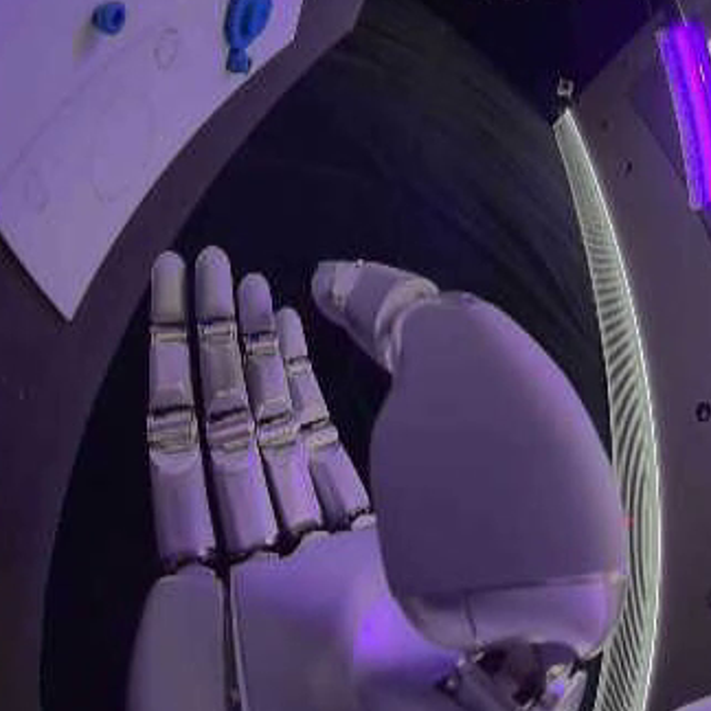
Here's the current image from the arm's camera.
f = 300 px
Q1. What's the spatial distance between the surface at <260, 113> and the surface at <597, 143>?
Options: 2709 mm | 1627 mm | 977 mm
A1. 2709 mm

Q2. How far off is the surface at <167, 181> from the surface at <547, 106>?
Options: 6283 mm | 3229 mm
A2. 3229 mm

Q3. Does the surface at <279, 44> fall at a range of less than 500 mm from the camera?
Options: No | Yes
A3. Yes

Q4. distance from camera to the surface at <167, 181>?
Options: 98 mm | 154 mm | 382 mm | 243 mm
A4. 243 mm

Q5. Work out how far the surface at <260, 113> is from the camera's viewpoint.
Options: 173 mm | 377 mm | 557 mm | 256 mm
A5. 377 mm

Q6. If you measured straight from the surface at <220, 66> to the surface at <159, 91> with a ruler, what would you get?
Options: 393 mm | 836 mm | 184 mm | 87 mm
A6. 87 mm

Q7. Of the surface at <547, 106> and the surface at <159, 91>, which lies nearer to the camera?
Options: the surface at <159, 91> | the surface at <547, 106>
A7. the surface at <159, 91>

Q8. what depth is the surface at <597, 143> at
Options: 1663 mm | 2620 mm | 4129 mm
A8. 1663 mm

